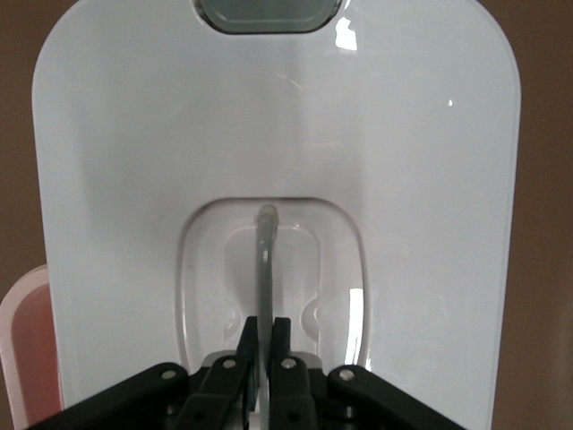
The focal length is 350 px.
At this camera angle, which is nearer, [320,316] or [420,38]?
[420,38]

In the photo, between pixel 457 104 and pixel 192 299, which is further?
pixel 192 299

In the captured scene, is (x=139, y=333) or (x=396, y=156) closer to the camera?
(x=396, y=156)

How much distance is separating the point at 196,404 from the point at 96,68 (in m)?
0.150

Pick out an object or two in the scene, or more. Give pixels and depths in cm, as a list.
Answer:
- recessed grey handle [266,268]: 16.3 cm

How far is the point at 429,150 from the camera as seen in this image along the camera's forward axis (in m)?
0.157

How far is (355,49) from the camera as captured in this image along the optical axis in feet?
0.495

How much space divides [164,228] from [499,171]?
16.0 cm

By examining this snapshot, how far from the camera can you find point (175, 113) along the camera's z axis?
160 millimetres

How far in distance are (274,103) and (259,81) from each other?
1.2cm

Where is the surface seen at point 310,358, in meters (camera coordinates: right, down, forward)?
(0.009, 0.059, 0.146)

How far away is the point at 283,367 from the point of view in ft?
0.379

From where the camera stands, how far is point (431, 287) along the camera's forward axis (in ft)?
0.544

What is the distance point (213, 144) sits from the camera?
0.530 feet

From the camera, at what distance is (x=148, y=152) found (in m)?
0.164

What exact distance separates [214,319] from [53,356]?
17.0 centimetres

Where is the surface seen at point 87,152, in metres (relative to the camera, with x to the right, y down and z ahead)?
(-0.097, -0.032, 0.165)

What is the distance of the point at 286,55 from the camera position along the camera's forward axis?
0.152m
